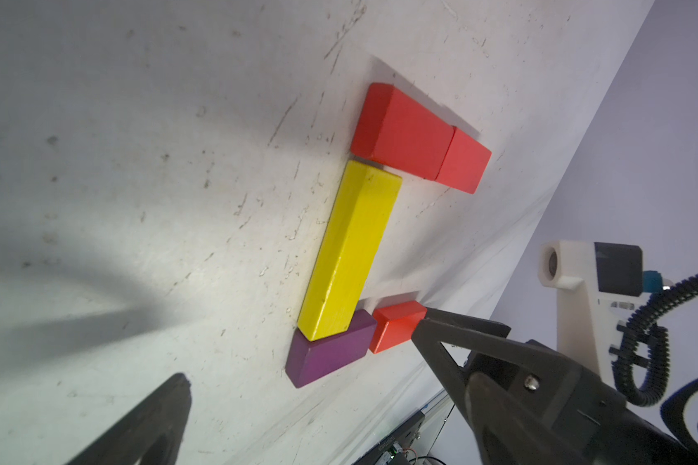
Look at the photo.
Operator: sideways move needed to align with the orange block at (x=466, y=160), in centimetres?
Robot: 8.2 centimetres right.
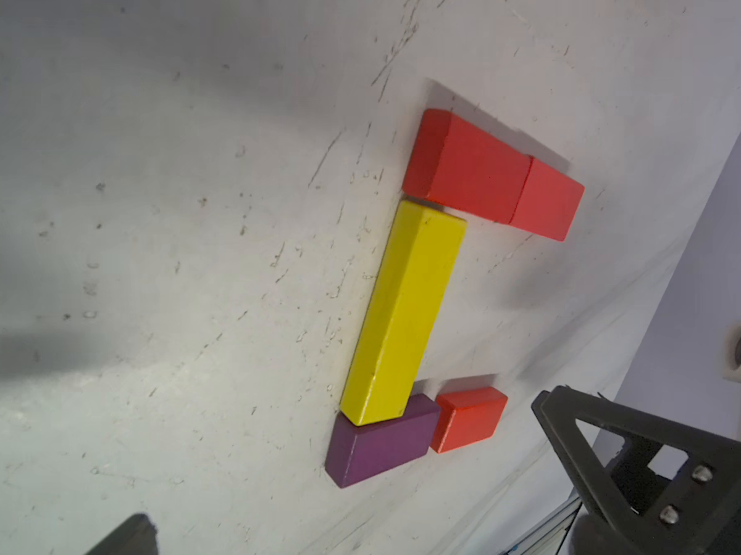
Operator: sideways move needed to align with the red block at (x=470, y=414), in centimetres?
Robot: 5.9 centimetres right.
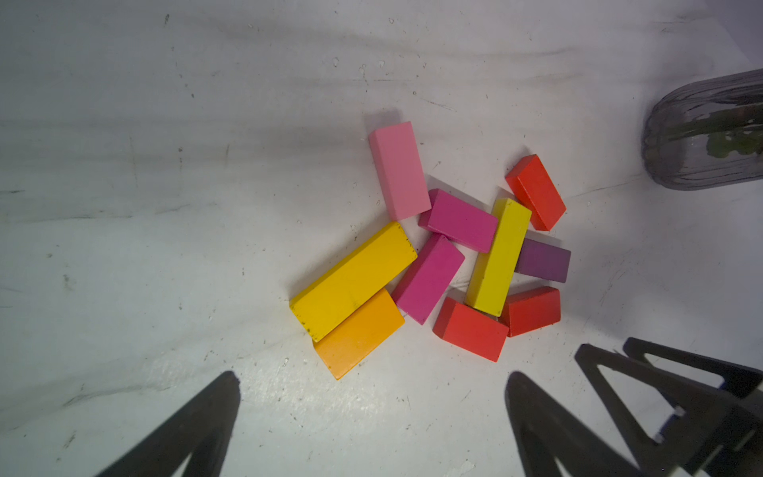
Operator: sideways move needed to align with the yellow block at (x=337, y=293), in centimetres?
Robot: 2.5 centimetres left.
